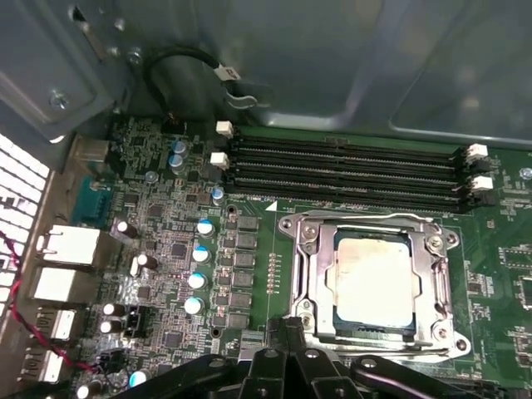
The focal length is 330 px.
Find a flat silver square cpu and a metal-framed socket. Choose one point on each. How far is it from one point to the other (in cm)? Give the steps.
Flat silver square cpu: pixel (374, 282), depth ≈ 17.2 cm
Metal-framed socket: pixel (305, 250), depth ≈ 18.0 cm
Offset in the image plane ≈ 3.8 cm
Depth offset = 18.0 - 17.2 = 0.8 cm
Straight-line distance = √(offset in the image plane² + depth offset²) = √(3.8² + 0.8²) = 3.9 cm
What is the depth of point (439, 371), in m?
0.165
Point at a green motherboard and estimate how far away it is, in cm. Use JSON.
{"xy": [499, 241], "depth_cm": 18.9}
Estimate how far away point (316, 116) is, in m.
0.204
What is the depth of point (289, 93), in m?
0.185
